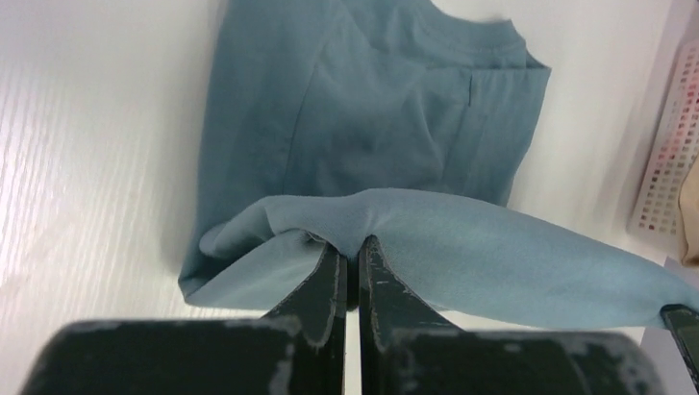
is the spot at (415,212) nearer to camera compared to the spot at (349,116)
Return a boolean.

true

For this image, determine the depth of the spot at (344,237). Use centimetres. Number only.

13.4

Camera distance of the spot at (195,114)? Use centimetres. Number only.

25.9

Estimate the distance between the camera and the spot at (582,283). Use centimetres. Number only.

21.6

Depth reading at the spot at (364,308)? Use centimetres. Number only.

8.3

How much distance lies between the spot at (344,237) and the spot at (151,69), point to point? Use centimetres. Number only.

18.0

